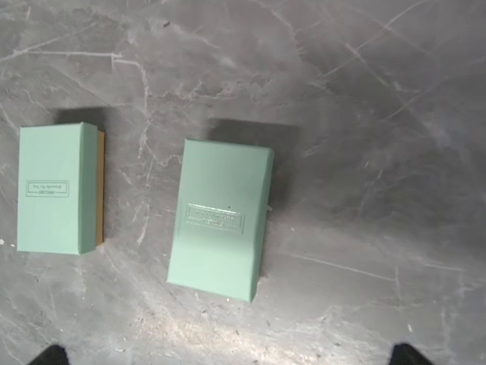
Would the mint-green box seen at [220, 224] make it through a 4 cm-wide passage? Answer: nope
